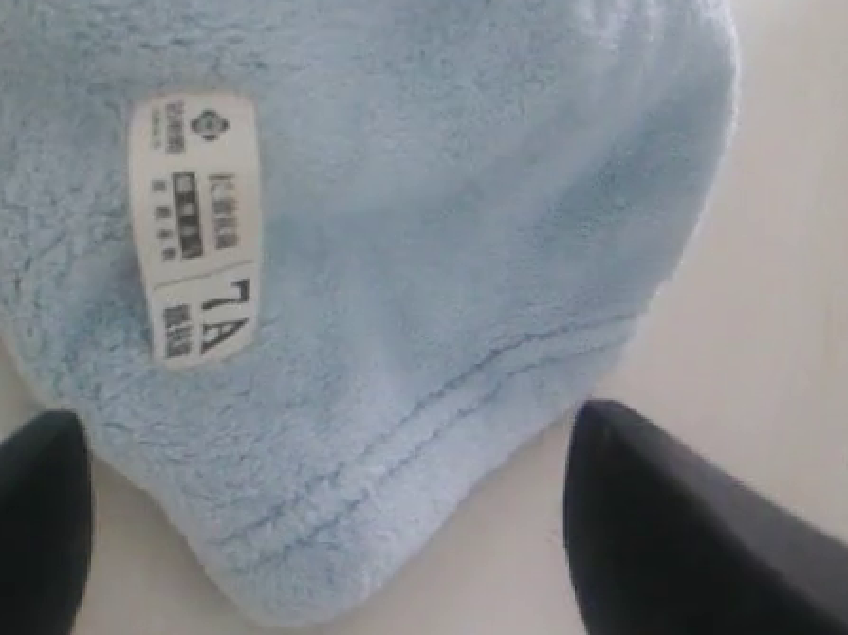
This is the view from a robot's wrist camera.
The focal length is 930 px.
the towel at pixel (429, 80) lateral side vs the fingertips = Right.
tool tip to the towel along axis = 0.080 m.
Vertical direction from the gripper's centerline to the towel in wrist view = Up.
